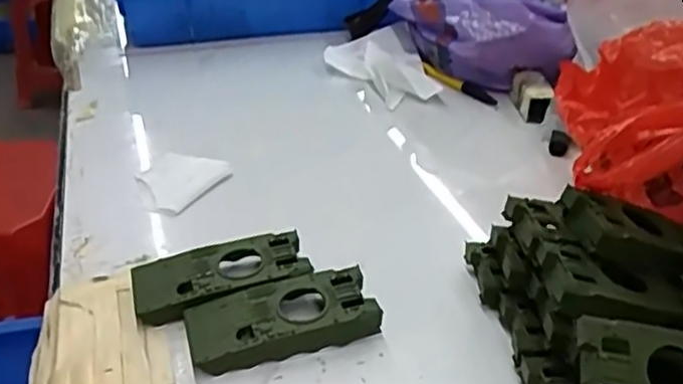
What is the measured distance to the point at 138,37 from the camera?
2.512 ft

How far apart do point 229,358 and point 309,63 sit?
44.7 cm

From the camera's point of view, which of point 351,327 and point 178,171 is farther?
point 178,171

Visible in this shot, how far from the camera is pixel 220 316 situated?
389 mm

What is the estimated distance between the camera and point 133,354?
0.38 meters

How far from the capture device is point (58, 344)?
0.39 metres

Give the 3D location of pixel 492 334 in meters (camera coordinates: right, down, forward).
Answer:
(0.088, 0.083, 0.401)

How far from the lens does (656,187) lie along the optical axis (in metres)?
0.45

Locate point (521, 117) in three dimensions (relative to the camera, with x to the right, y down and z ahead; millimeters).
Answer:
(169, -70, 640)

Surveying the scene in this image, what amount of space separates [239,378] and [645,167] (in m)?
0.25

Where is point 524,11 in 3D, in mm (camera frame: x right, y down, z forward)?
(173, -170, 643)

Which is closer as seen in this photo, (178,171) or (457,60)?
(178,171)

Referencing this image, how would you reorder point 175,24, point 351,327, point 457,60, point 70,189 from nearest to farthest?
point 351,327 < point 70,189 < point 457,60 < point 175,24

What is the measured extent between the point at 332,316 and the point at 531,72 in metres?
0.38

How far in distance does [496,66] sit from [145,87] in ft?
1.20

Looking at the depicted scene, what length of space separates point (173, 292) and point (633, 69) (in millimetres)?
317

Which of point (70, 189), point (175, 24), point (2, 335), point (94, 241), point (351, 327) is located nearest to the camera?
point (351, 327)

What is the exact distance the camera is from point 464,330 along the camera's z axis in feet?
1.33

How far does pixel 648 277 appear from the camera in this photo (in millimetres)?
360

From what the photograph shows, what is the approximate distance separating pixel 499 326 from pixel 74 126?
41.4 centimetres

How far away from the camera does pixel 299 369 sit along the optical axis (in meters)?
0.37

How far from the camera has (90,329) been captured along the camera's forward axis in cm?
39.6

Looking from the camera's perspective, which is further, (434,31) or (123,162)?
(434,31)
